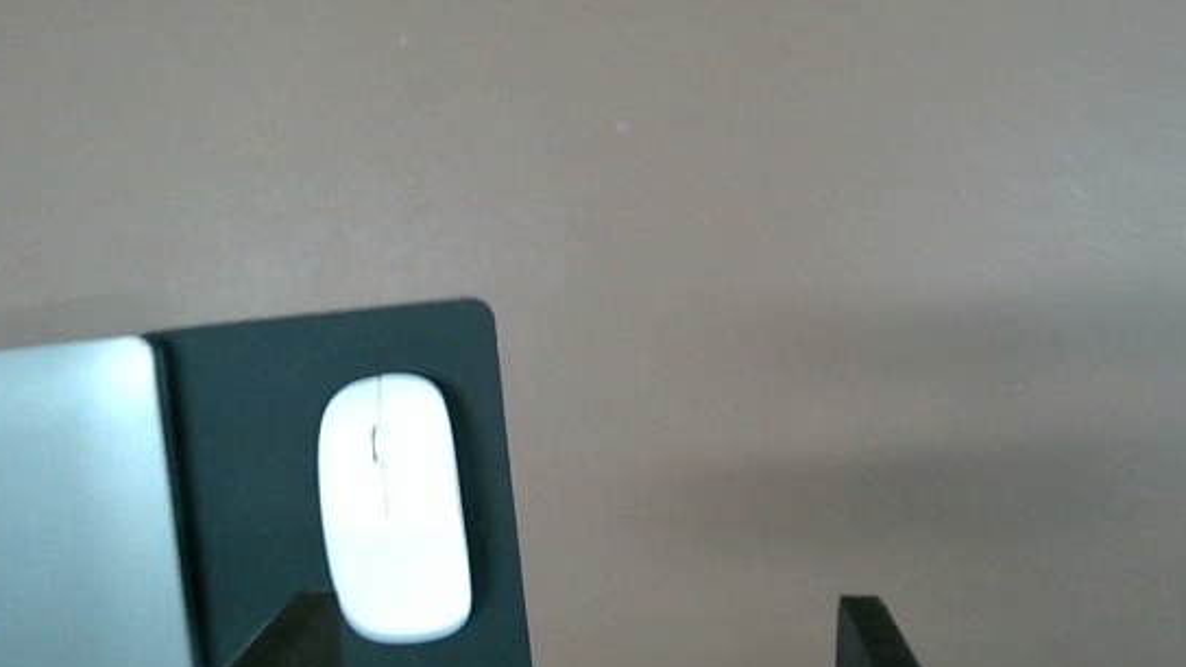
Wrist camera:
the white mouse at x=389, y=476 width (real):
0.059 m
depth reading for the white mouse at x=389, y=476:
0.356 m
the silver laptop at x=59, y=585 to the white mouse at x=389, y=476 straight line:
0.152 m
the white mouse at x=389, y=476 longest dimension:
0.114 m
